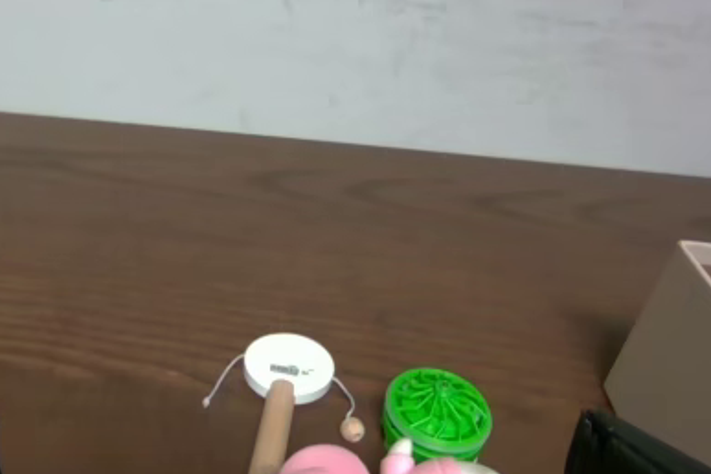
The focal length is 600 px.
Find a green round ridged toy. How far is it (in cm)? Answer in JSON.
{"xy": [436, 406], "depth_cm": 29.1}
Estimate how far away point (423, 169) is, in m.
0.57
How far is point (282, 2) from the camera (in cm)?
54.3
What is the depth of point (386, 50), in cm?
55.7
